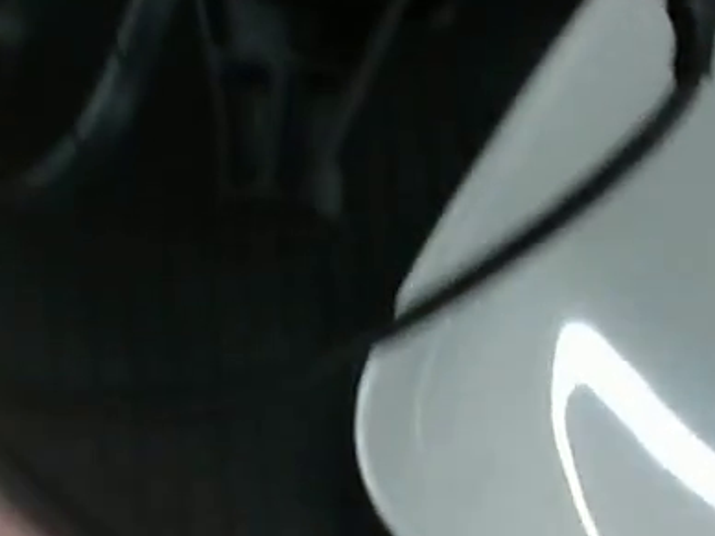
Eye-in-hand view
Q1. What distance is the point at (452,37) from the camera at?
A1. 45.7 centimeters

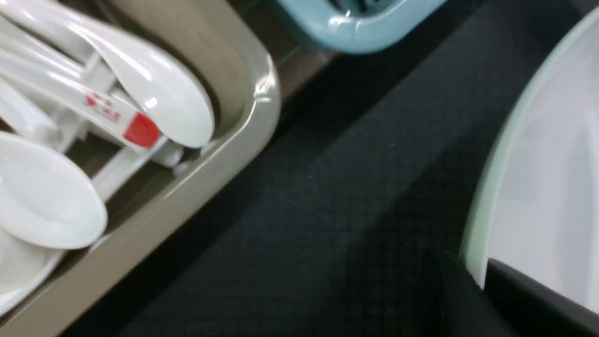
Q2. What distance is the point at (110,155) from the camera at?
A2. 21.6 centimeters

